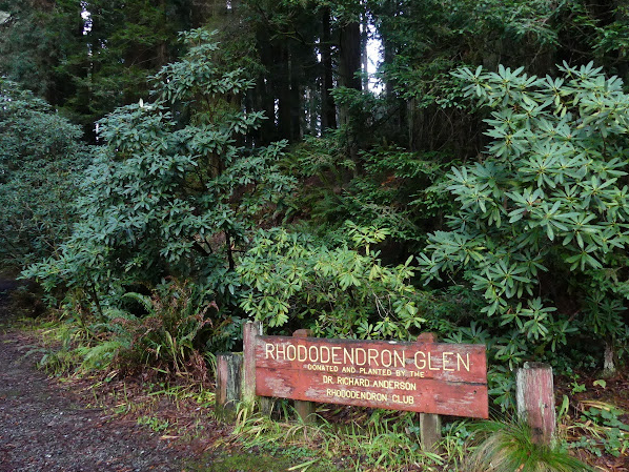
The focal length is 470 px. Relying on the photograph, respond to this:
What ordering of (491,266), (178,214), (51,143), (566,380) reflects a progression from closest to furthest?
(491,266) → (566,380) → (178,214) → (51,143)

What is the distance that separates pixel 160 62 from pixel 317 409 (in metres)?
10.6

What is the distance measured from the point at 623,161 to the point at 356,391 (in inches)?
105

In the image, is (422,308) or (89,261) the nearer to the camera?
(422,308)

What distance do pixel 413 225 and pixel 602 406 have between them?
280 cm

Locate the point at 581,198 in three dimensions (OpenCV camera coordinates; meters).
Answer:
(1.74, -0.25, 3.13)

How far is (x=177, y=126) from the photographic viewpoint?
41.3 ft

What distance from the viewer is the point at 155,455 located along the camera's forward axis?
11.9ft

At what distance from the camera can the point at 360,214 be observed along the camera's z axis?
20.4 ft

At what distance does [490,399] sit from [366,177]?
13.0 feet

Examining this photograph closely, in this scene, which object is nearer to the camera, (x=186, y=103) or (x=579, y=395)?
(x=579, y=395)

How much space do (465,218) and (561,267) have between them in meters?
0.92

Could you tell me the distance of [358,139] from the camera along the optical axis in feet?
23.7

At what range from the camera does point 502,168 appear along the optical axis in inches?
136

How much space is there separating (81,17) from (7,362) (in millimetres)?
10806

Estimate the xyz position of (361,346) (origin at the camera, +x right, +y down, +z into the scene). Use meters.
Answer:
(0.36, 0.85, 3.62)

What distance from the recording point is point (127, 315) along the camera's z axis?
18.7 feet

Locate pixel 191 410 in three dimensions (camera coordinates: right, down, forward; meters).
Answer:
(-1.16, 1.65, 4.44)

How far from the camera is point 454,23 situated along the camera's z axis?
510 cm

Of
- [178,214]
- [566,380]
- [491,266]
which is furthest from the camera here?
[178,214]

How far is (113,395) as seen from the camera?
4873 mm

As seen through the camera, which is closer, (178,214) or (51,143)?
(178,214)

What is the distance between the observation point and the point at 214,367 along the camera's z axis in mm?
5126
